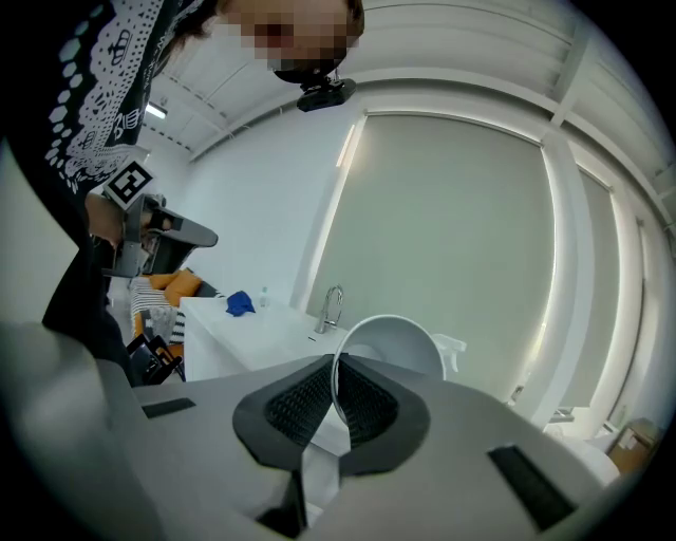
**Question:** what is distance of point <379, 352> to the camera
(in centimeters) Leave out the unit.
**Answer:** 12.9

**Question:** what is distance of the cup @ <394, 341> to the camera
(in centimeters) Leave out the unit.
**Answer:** 12.3

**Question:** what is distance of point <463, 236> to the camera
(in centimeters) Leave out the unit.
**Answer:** 74.9

